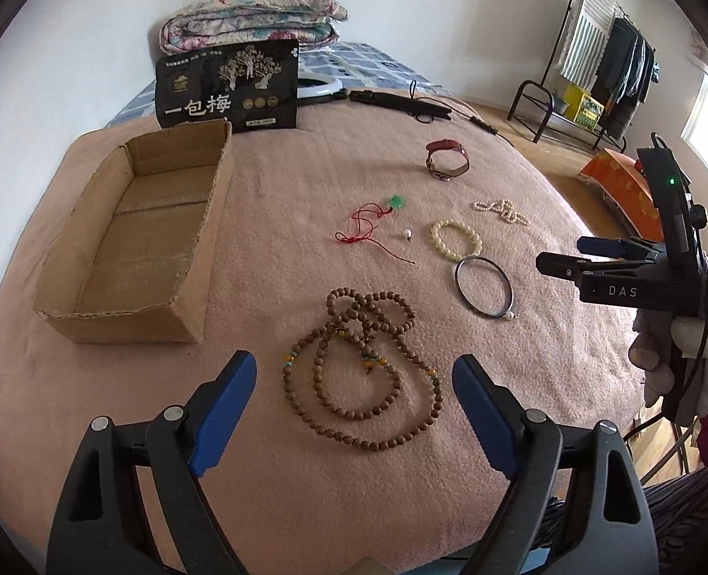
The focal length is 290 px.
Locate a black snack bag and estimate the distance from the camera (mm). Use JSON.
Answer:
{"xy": [227, 87], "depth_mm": 326}

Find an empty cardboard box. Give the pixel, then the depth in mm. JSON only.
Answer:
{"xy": [132, 233], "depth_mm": 240}

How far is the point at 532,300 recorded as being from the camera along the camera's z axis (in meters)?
0.27

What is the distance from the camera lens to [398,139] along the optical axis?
414 mm

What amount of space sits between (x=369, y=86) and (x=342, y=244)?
59.3cm

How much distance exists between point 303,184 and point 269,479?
0.30 meters

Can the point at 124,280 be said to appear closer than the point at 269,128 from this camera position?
Yes

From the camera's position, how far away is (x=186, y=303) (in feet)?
0.54

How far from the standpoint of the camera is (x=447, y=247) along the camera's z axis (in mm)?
288

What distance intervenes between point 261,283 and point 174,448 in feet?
0.61

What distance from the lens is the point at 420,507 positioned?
15.1cm

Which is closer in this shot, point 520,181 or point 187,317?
point 187,317

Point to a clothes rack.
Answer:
(595, 71)

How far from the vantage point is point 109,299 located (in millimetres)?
195

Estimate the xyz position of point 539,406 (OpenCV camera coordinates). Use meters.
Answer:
(0.166, 0.108, 0.200)

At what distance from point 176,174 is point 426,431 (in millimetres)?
398

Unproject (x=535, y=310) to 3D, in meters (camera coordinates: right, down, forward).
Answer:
(0.193, 0.025, 0.259)

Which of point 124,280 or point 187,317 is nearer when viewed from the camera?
point 187,317

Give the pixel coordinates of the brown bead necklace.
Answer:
(364, 372)

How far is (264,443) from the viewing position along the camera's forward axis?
167mm

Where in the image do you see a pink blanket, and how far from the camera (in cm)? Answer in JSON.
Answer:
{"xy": [266, 219], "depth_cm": 27.5}

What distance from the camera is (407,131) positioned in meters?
0.44
